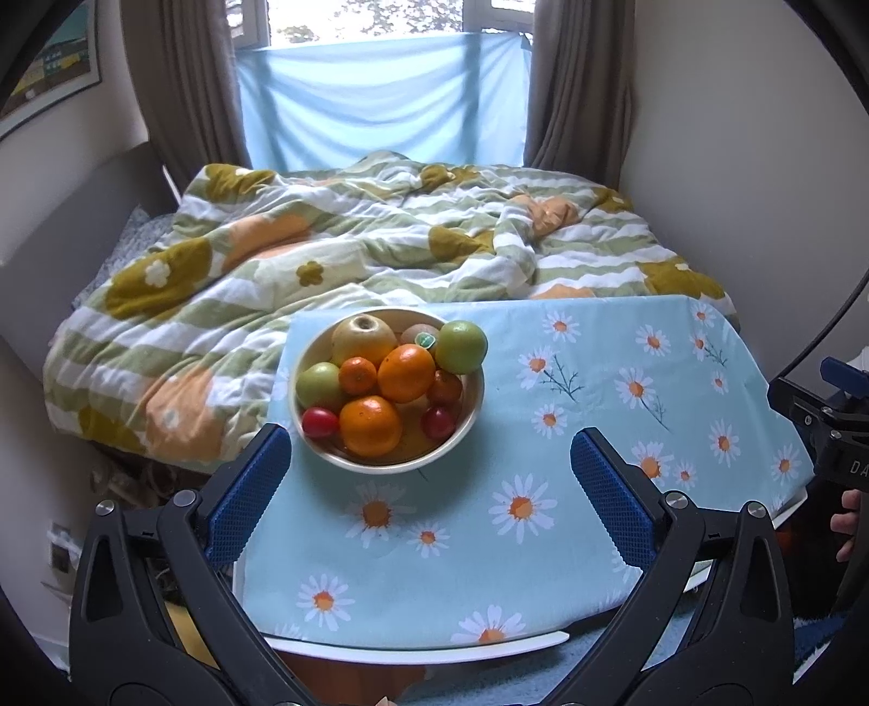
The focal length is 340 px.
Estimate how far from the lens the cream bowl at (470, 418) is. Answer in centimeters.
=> 29.8
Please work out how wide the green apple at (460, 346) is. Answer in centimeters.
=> 5.0
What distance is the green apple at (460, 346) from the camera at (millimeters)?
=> 315
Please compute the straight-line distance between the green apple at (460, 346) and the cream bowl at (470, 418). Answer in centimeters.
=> 6.8
